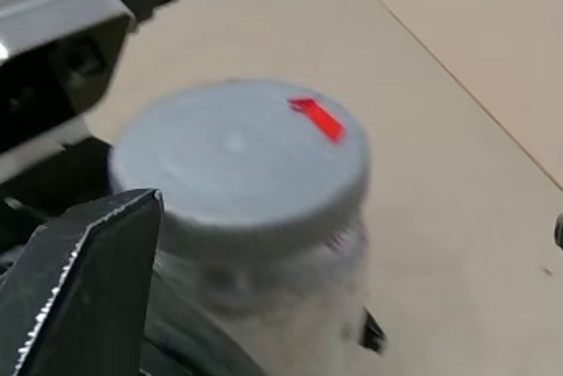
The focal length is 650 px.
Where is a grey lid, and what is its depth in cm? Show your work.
Position in the image: (255, 184)
Opposite edges: (117, 188), (368, 152)
Size in the image = √((368 - 117)² + (188 - 152)²) = 254 px
Real size ≈ 5.3 cm
Depth = focal length · real size / size in the image = 650 · 5.3 / 254 = 13.6 cm
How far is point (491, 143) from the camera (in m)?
0.451
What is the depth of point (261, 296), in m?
0.129
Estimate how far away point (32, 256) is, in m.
0.071
